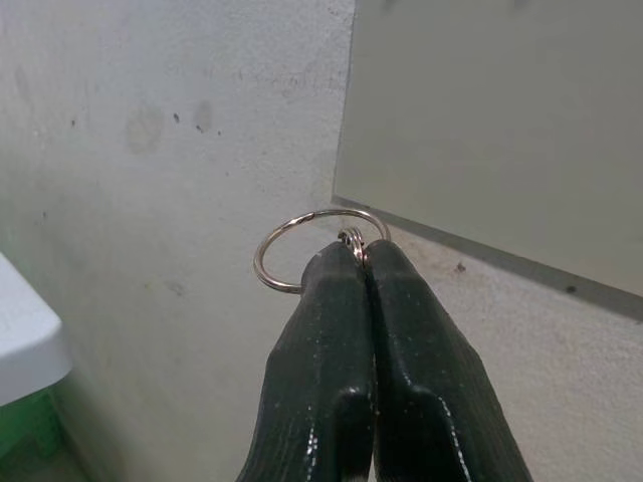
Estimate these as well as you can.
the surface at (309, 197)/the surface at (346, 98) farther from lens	the surface at (309, 197)
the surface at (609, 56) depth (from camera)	6.1 inches
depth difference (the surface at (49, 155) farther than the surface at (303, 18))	13.8 inches
